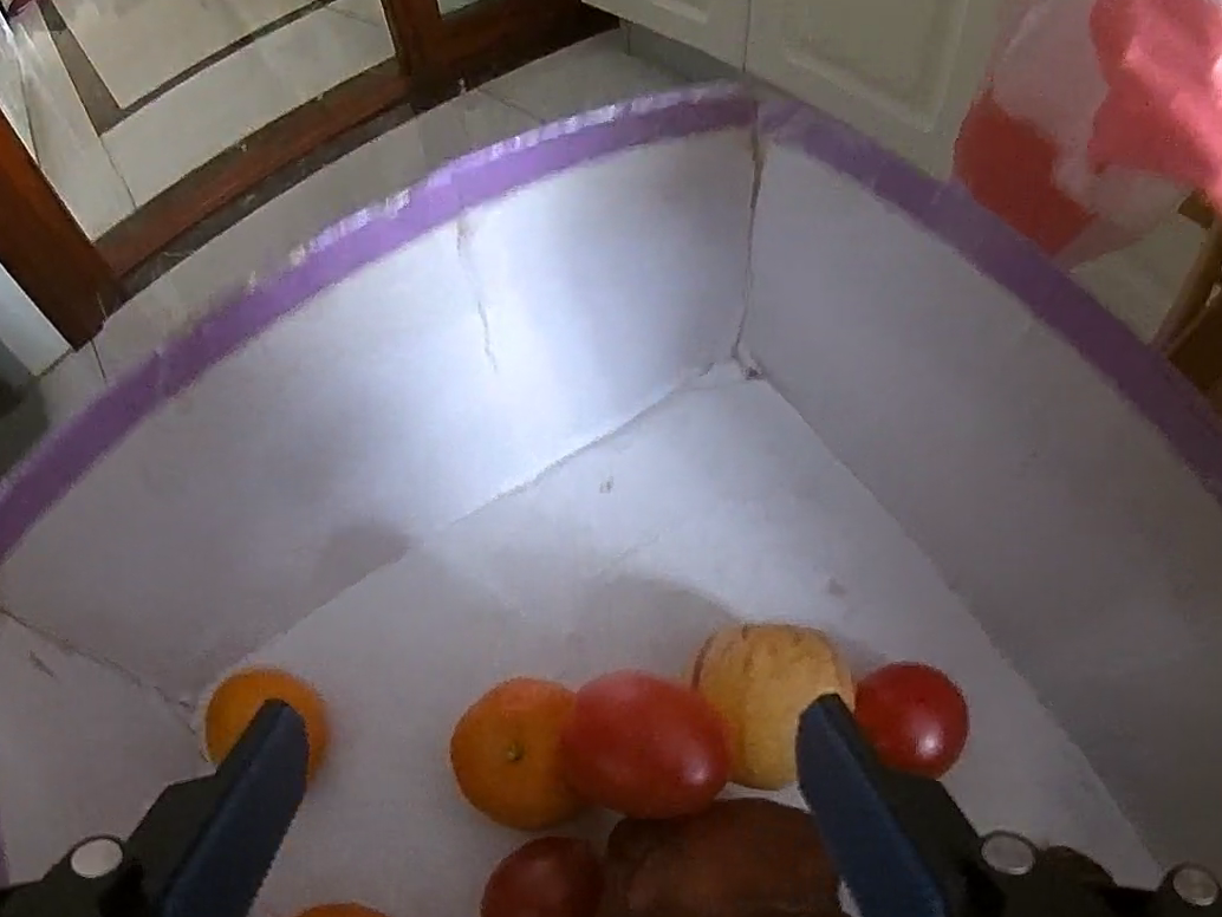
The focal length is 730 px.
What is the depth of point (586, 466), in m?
0.243
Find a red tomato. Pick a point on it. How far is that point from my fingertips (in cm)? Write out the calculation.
Where the fingertips would meet: at (553, 708), depth: about 13.1 cm
Red tomato: at (647, 752), depth: about 15.2 cm
Forward = object depth - fingertip depth = 15.2 - 13.1 = 2.1 cm
Right of the fingertips: about 2.0 cm
Down from the fingertips: about 1.6 cm
Distance = sqrt(forward^2 + right^2 + down^2) = sqrt(2.1^2 + 2.0^2 + 1.6^2) = 3.3 cm
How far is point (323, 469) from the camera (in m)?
0.192
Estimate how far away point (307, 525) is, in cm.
20.3
